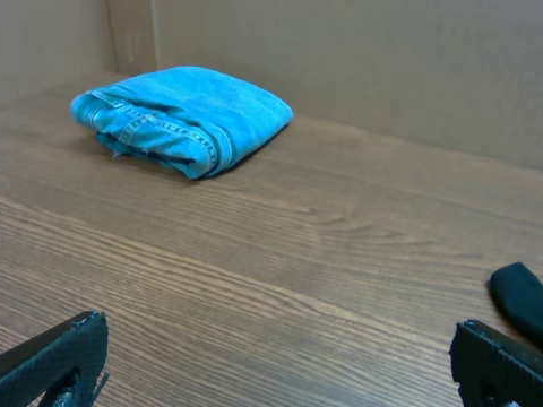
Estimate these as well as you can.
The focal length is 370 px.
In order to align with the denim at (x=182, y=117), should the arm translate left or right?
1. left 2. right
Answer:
1
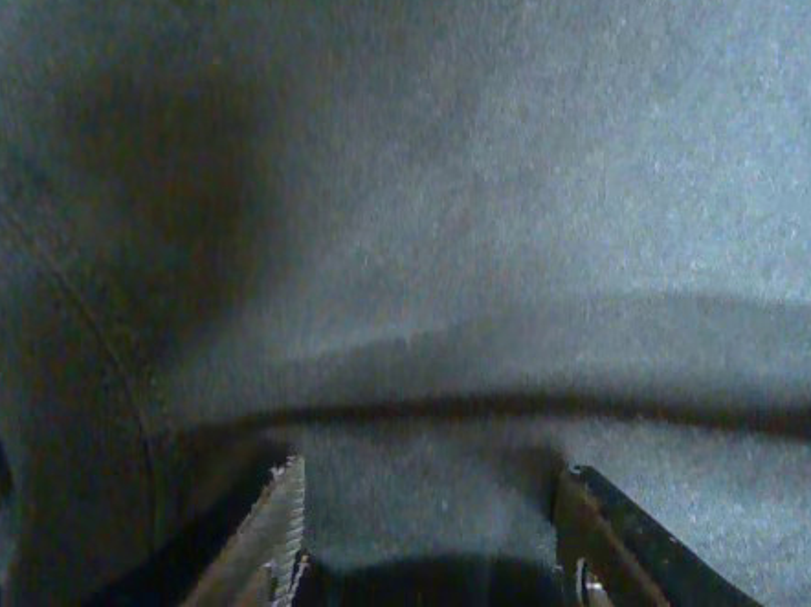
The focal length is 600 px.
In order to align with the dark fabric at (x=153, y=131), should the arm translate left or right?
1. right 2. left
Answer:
2
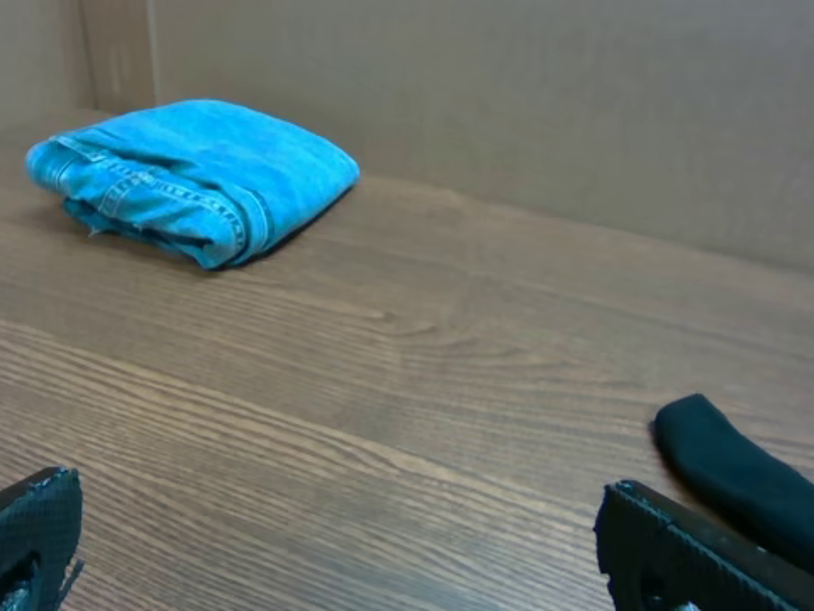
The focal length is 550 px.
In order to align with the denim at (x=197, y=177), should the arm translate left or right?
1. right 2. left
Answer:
2
